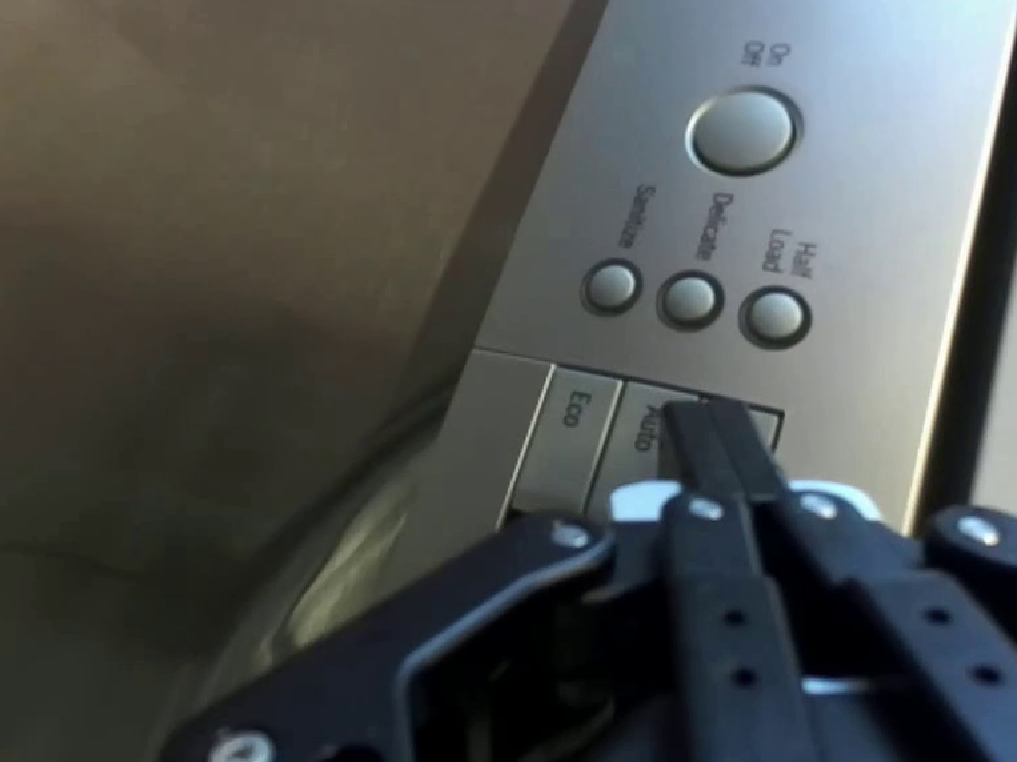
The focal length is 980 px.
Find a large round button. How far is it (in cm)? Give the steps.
Pixel: (744, 124)
Endpoints: (691, 132), (795, 132)
Span in pixels = 795 − 691 = 104 px
True span ≈ 2.2 cm
Depth = focal length × true span ÷ span in pixels = 980 × 2.2 ÷ 104 = 20.7 cm
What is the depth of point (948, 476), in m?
0.173
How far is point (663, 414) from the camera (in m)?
0.165
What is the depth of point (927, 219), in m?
0.190
